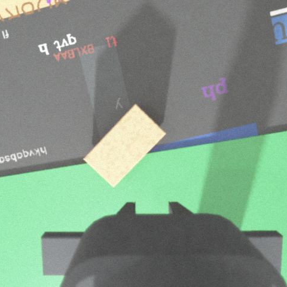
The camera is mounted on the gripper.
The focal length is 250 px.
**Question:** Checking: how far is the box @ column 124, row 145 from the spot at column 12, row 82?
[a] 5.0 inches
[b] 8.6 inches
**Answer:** a

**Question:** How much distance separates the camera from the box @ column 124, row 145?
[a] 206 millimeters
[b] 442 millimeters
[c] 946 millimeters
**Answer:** a

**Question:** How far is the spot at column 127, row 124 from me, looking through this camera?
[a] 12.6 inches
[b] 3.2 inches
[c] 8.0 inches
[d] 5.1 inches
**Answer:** c

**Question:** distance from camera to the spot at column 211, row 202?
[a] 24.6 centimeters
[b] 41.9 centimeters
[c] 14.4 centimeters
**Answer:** a

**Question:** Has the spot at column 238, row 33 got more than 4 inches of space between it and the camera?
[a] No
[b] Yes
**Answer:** b

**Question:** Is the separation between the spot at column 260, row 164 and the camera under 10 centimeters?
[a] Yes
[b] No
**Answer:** b

